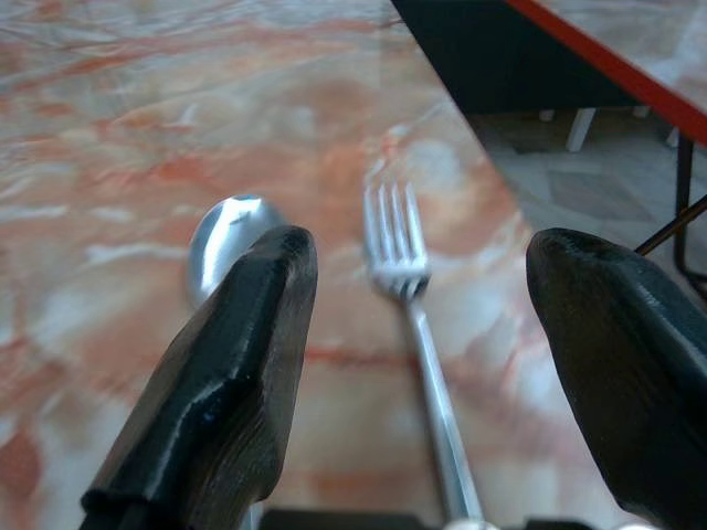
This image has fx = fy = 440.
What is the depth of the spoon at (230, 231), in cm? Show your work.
Actual size: about 4.3 cm
Edges: (186, 275), (264, 200)
Size in pixels = sqrt((264 - 186)^2 + (275 - 200)^2) = 108 px
Distance from the camera = focal length * actual size / size in pixels = 440 * 4.3 / 108 = 17.5 cm
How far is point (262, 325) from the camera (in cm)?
6.2
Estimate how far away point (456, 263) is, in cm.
17.4
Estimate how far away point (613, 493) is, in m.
0.071
